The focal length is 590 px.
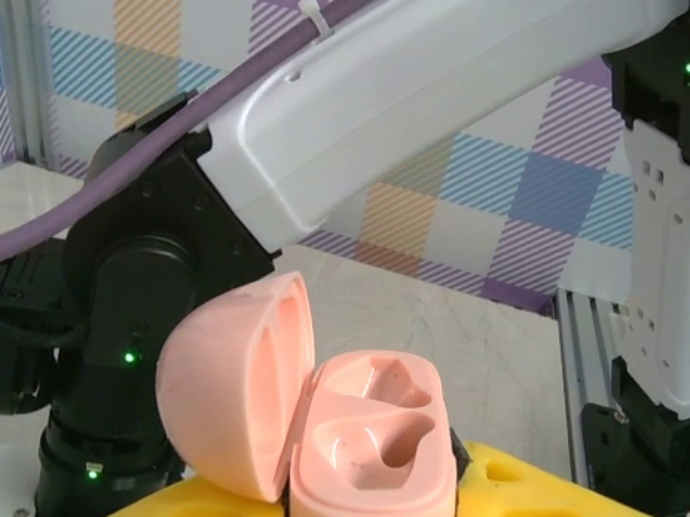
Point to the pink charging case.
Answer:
(371, 489)

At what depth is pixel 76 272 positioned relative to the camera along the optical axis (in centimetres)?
20.6

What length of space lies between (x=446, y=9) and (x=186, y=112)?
95 millimetres

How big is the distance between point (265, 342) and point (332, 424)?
14 millimetres

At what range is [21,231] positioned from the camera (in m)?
0.201

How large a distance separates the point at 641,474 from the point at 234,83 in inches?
15.74

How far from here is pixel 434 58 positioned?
0.652 ft

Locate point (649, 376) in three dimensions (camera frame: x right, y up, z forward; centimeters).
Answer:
(19.5, -7.6, 36.5)

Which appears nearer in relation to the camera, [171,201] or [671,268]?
[171,201]

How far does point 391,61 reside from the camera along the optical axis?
196 millimetres

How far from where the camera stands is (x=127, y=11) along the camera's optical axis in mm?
715

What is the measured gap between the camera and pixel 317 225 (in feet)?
0.722

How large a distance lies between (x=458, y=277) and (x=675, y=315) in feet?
1.484

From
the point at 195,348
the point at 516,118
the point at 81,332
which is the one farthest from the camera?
the point at 516,118

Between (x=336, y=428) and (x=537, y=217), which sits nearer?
(x=336, y=428)

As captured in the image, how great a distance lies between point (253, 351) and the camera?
6.9cm

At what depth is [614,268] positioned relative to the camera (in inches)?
27.80

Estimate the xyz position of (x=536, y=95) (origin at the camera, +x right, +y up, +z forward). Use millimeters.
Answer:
(212, 180, 637)
